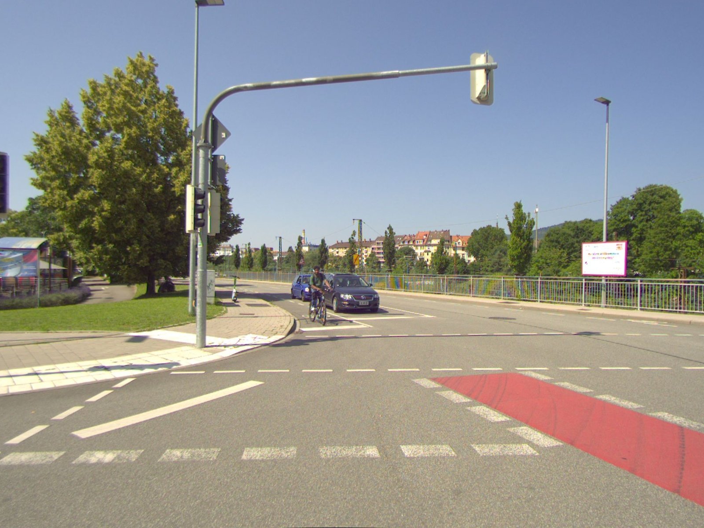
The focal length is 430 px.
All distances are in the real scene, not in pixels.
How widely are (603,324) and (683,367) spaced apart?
19.6ft

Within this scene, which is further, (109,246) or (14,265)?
(109,246)

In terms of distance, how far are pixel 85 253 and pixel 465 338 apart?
64.5 ft

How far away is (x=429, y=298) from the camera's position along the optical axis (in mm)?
23836

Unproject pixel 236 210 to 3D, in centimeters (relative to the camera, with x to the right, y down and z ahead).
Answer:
(-710, -316, 2650)

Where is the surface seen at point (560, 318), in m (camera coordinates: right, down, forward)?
(6.70, 1.68, 14.14)

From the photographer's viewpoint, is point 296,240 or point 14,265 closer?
point 14,265

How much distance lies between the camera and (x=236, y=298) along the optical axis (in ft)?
62.6

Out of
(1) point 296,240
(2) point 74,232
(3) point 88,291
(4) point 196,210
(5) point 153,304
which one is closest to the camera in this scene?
(4) point 196,210

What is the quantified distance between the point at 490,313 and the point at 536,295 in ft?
29.8

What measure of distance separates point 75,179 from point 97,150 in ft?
6.67

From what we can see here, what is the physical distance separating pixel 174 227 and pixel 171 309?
1062 cm

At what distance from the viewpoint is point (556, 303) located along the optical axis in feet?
66.1

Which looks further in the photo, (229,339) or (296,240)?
(296,240)

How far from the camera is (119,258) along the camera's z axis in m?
22.2

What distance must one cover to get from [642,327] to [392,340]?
7498 millimetres

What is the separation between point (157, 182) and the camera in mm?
20509

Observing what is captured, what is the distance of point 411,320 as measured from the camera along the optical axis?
42.6 feet

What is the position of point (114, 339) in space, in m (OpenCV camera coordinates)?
(-4.62, 1.42, 8.27)

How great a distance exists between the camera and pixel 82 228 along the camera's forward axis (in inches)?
838

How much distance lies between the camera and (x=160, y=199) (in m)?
21.2

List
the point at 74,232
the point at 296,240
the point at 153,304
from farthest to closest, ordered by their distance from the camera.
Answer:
the point at 296,240 > the point at 74,232 > the point at 153,304

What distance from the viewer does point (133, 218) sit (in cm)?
1993
